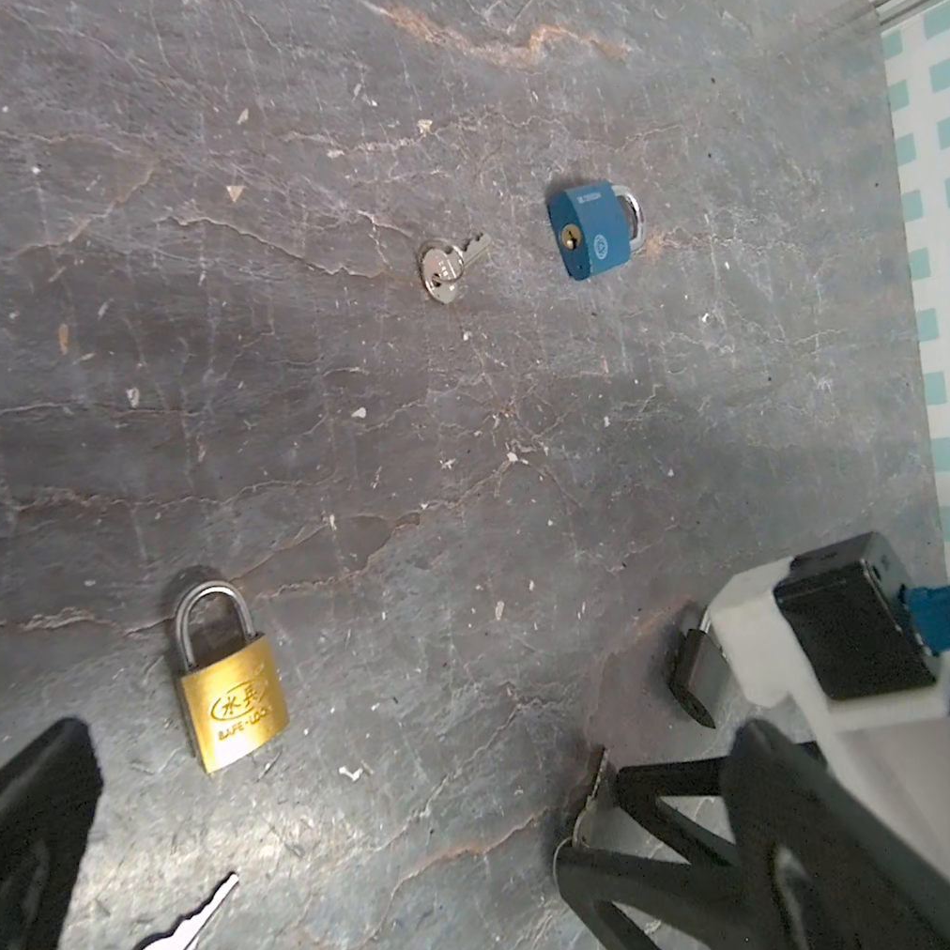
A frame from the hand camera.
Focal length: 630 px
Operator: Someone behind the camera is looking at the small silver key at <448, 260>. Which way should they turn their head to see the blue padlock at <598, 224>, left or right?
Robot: Right
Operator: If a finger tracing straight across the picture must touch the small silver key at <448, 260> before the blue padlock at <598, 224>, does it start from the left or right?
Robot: Left
